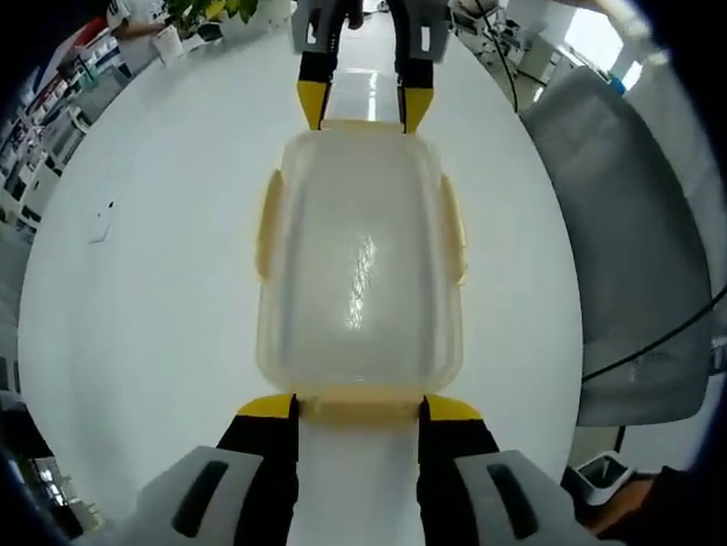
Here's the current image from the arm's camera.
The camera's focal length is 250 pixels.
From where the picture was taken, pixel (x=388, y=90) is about 26 cm away.
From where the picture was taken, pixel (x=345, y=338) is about 13 cm away.
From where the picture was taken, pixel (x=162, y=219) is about 19 cm away.
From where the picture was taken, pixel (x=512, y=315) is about 18 cm away.
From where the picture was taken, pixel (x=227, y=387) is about 15 cm away.
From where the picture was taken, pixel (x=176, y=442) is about 13 cm away.
